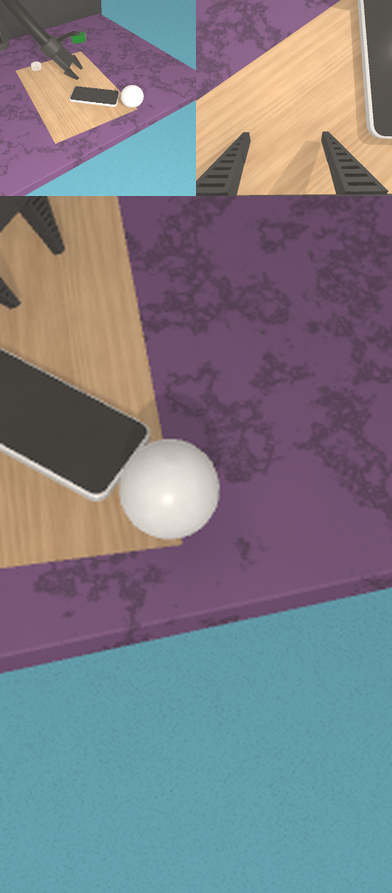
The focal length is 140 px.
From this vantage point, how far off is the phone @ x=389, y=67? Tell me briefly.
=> I'd say 13.4 centimeters.
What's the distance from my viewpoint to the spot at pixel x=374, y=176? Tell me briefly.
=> The camera is 12.3 centimeters from the spot at pixel x=374, y=176.
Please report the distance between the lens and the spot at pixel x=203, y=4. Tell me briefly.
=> Looks like 14.1 centimeters.
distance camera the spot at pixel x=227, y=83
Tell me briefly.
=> 12.7 centimeters from the camera.
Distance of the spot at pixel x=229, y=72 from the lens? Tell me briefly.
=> The depth is 12.9 centimeters.
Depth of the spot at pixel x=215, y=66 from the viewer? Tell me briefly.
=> Around 12.9 centimeters.
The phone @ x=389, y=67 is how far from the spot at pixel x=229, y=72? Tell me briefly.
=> 14.4 centimeters or so.
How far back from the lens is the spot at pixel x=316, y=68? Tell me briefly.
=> Depth: 13.7 centimeters.
